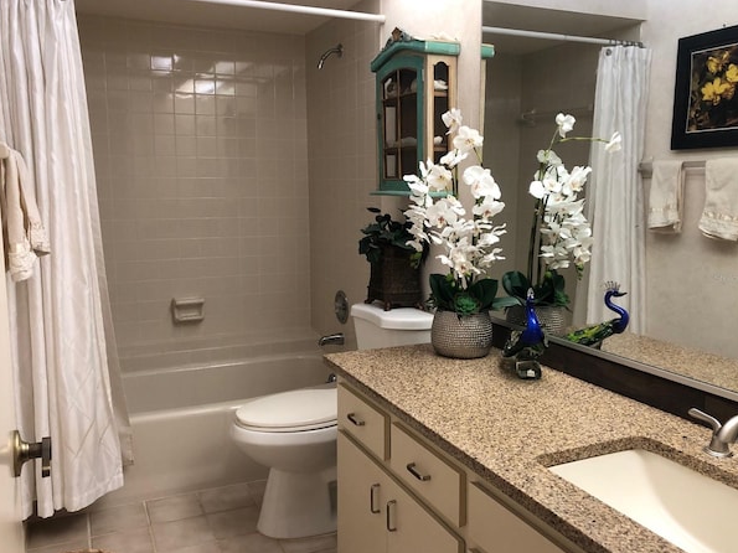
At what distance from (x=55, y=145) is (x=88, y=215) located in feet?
0.85

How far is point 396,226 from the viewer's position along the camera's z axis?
2515mm

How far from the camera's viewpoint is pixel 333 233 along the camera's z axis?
3.49m

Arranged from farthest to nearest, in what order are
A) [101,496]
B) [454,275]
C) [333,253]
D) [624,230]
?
[333,253]
[101,496]
[454,275]
[624,230]

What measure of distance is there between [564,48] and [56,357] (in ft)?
6.19

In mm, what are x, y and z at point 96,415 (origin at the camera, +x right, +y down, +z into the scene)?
(-980, 501, 2420)

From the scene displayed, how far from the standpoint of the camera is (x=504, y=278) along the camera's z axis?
2.09m

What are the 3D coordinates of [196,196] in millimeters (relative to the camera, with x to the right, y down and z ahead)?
(-909, -422, 3559)

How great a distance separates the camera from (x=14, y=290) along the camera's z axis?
2.22 metres

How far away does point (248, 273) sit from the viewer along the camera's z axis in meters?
3.72

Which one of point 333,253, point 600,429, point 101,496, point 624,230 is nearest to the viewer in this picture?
point 600,429

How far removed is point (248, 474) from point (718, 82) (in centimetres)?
238

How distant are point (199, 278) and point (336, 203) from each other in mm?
859

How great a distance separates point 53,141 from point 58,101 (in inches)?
5.5

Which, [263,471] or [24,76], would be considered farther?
[263,471]

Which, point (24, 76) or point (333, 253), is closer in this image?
point (24, 76)

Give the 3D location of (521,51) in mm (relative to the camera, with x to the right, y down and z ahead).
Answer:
(455, -671, 2020)

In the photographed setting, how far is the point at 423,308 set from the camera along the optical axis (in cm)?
248

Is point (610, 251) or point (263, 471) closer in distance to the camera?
point (610, 251)

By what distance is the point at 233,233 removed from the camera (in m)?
3.66

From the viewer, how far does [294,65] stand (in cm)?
369

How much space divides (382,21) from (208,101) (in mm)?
1193

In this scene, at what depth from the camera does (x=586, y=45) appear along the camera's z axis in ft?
5.86
